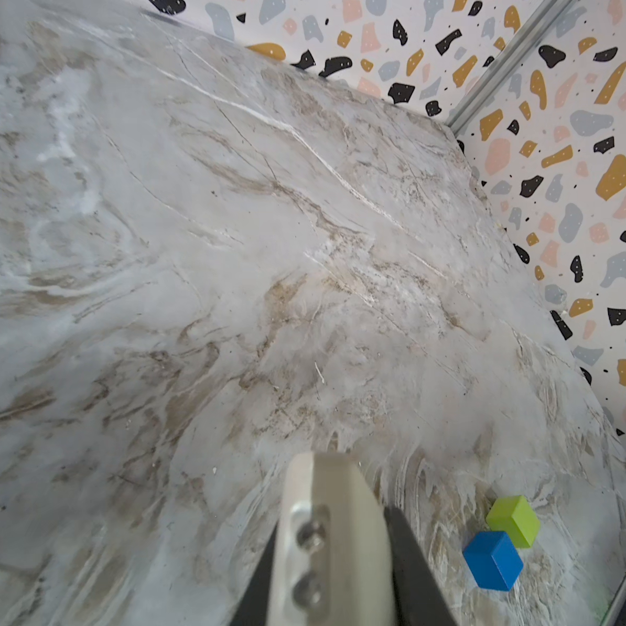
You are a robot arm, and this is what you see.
Tell me the width of the blue cube @ (495, 562) in the real world.
A. 4.1 centimetres
B. 8.3 centimetres
C. 2.0 centimetres
D. 16.9 centimetres

A.

